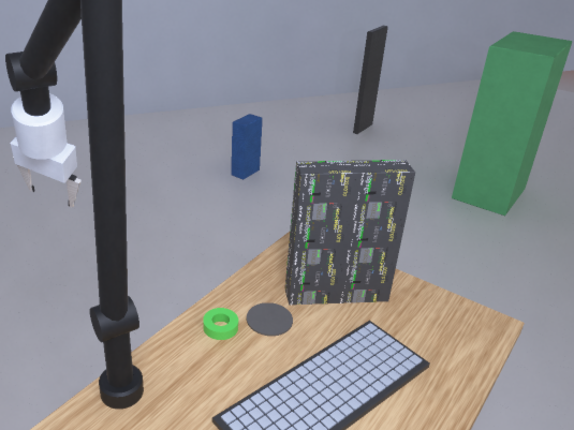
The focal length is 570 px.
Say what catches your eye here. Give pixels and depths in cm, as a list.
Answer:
- keyboard (319, 397): 90.9 cm
- coaster (269, 319): 106.8 cm
- box (347, 230): 103.9 cm

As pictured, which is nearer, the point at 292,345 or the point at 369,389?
the point at 369,389

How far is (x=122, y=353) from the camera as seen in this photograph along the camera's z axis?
2.716 feet

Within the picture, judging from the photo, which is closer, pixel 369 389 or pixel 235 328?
pixel 369 389

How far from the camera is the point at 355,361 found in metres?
0.982

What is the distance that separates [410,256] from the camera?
2.620 m

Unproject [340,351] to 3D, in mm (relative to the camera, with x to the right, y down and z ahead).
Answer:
(89, 231, 997)

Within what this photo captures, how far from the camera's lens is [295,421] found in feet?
2.843

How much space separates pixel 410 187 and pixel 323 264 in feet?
0.685

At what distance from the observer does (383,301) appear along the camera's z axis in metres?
1.145

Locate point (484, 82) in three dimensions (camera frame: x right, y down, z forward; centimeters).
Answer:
(91.0, -61.9, 276.1)

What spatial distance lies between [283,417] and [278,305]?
26.6 centimetres

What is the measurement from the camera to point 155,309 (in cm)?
217.9

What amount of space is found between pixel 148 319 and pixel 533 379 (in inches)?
53.49

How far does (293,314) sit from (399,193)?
0.978 ft

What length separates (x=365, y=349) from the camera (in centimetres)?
101.2

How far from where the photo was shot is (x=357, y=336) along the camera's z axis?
1.033 metres
